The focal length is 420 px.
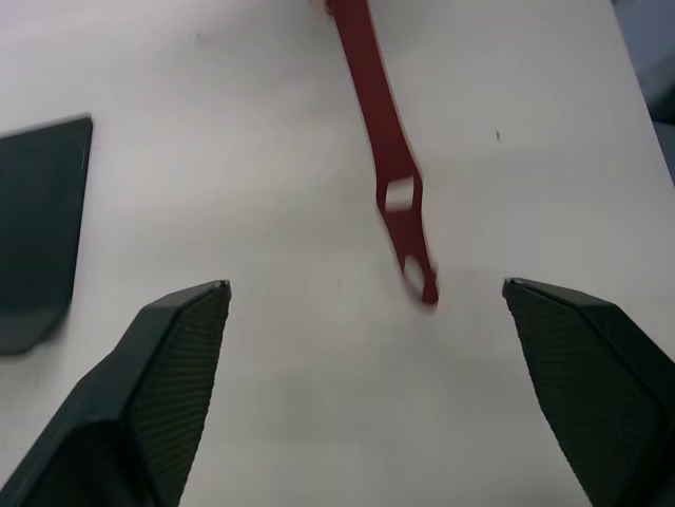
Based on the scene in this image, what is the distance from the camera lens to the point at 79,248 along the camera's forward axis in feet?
0.716

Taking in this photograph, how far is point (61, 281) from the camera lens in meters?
0.213

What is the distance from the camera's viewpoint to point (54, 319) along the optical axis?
206mm

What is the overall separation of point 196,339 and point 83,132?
22.9 cm

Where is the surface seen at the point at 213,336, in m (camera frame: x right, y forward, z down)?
(-0.027, 0.090, 0.018)

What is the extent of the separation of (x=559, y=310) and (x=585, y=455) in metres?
0.026

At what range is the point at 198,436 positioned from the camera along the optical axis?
81 millimetres

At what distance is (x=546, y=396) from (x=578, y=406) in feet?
0.035

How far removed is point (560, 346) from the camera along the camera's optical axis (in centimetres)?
7.9

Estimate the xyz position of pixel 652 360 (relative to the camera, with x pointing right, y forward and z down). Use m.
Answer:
(0.048, 0.062, 0.016)

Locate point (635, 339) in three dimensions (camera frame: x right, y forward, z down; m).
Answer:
(0.048, 0.066, 0.014)

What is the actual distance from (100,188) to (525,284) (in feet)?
0.741

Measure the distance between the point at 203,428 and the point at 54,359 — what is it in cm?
15.9

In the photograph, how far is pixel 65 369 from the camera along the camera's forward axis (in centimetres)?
19.4

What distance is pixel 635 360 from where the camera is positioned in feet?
0.205

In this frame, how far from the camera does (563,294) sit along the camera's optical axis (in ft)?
0.268

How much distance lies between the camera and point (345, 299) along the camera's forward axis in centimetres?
14.3
